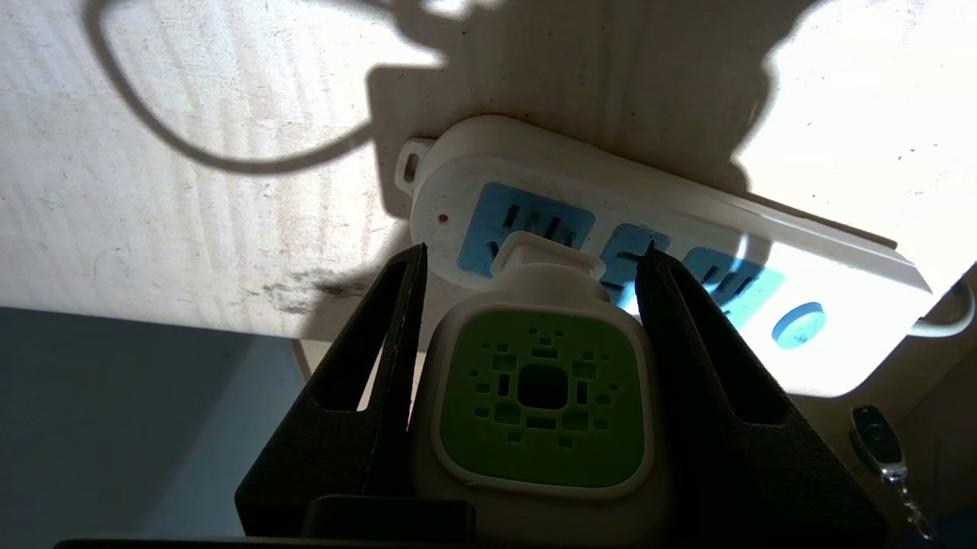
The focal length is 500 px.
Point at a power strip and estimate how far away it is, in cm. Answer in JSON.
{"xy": [503, 149], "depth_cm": 14.1}
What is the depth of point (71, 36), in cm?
15.3
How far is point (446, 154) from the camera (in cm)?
14.5
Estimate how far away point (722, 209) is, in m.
0.16
